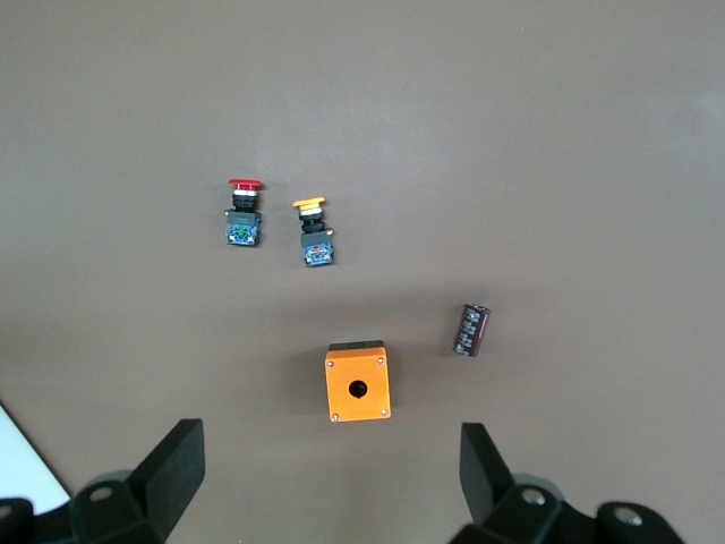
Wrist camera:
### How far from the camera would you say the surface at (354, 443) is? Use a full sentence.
Along the camera's viewing axis, the surface at (354, 443) is 58.9cm out.

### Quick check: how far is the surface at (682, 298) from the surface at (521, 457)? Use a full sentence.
The surface at (682, 298) and the surface at (521, 457) sit about 29.6cm from each other.

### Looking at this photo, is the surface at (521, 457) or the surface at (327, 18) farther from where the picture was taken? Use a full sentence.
Between the surface at (521, 457) and the surface at (327, 18), the object deeper in the scene is the surface at (521, 457).

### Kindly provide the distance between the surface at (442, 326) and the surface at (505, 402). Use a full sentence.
As the crow flies, the surface at (442, 326) to the surface at (505, 402) is 13.7cm.

